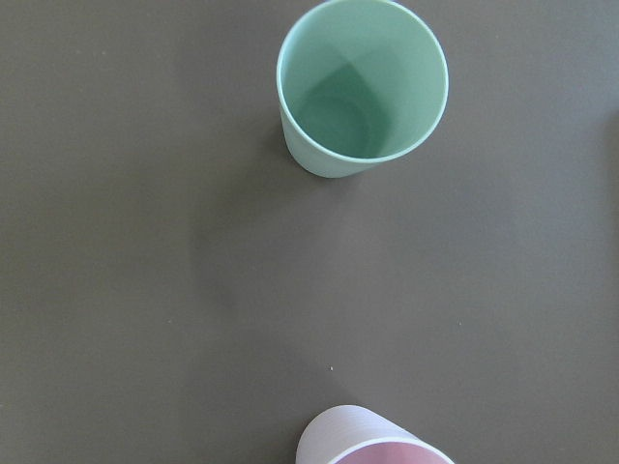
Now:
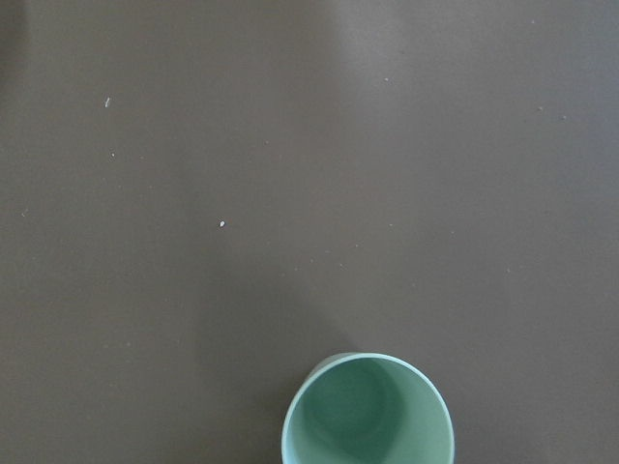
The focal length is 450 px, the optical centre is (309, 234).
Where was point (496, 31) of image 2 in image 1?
out of view
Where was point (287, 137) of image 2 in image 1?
out of view
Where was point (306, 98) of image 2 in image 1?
out of view
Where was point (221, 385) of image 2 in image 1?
[202, 104]
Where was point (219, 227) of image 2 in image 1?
out of view
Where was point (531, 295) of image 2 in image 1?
[517, 61]
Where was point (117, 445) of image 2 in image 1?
[84, 151]
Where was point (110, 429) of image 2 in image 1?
[78, 134]
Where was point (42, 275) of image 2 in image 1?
out of view
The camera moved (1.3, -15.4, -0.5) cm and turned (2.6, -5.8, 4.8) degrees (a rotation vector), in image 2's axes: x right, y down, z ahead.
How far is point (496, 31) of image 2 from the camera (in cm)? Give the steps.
Match in image 1: out of view, so can't triangulate
Estimated depth ≈ 31.9 cm
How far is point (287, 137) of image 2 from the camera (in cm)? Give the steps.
Match in image 1: out of view, so can't triangulate
Estimated depth ≈ 30.4 cm
